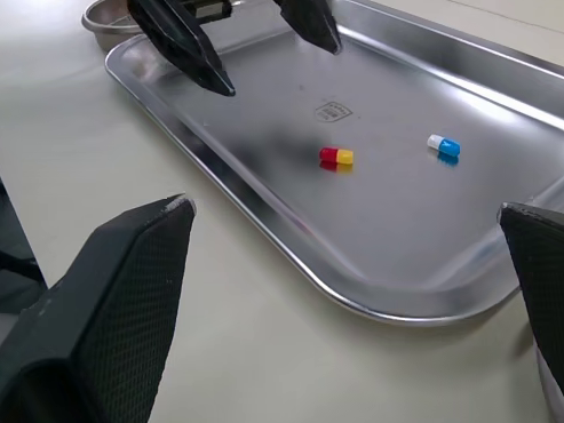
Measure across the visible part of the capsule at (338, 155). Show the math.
Physical span ≈ 1.8 cm
Opposite edges: (319, 154), (352, 157)
Span in pixels = √((352 − 319)² + (157 − 154)²) = 33 px
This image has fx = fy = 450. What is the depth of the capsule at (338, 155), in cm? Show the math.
Depth = focal length × physical span / span in pixels = 450 × 1.8 / 33 = 24.5 cm
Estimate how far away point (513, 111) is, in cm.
27.1
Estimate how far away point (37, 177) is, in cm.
25.1
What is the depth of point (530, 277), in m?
0.09
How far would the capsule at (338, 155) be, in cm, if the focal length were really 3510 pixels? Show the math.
Depth = focal length × physical span / span in pixels = 3510 × 1.8 / 33 = 191.5 cm
